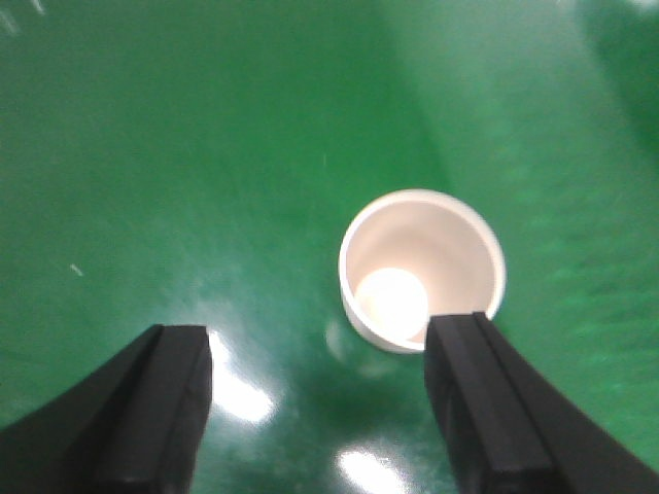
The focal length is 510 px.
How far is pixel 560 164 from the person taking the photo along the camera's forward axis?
0.387m

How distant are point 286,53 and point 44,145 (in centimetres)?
20.5

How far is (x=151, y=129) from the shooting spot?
1.314 feet

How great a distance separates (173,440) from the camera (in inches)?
3.17

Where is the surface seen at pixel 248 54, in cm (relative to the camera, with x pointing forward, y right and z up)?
(42.7, -6.0, 14.3)

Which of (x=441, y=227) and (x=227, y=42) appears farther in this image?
(x=227, y=42)

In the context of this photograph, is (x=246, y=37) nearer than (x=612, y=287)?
No

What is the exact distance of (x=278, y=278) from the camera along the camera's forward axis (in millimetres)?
357

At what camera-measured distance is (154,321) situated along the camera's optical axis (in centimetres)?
34.4

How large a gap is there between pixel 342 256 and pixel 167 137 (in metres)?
0.211

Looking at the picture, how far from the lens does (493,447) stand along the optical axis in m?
0.075

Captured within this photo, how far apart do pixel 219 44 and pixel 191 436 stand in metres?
0.391

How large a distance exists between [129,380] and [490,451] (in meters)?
0.060

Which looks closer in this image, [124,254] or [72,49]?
[124,254]

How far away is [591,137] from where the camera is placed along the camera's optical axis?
0.395 meters

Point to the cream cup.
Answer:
[422,268]

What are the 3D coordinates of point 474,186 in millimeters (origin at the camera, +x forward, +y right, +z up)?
(381, 115, 29)

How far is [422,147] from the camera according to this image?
39.4 cm
